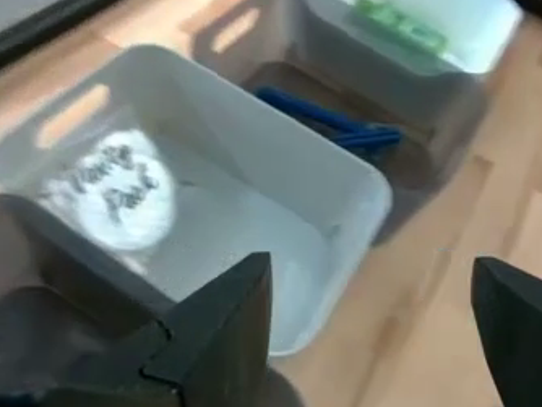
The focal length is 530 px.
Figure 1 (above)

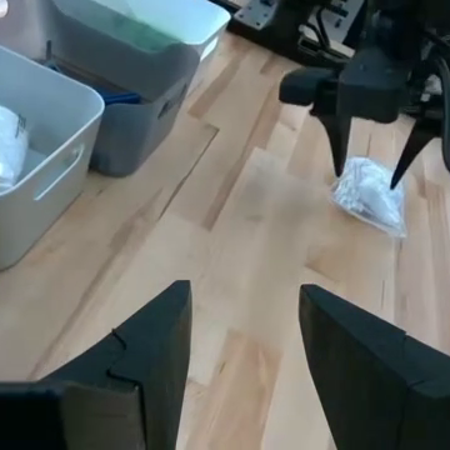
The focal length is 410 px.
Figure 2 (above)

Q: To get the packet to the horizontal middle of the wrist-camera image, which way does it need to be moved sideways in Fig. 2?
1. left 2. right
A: 1
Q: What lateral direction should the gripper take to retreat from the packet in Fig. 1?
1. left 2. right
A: 2
